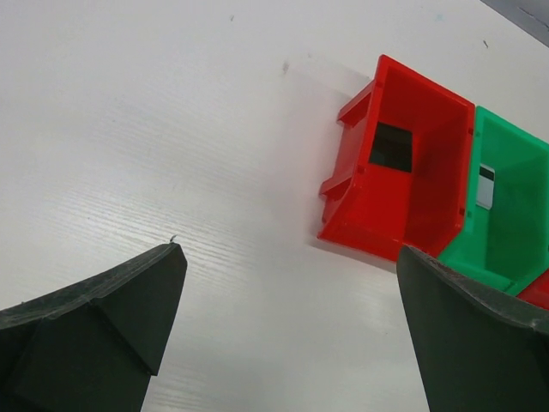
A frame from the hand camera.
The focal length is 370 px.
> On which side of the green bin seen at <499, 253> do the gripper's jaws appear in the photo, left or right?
left
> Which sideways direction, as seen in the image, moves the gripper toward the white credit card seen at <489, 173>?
right
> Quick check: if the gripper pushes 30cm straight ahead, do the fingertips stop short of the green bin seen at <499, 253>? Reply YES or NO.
NO
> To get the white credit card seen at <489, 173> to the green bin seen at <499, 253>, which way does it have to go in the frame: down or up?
down
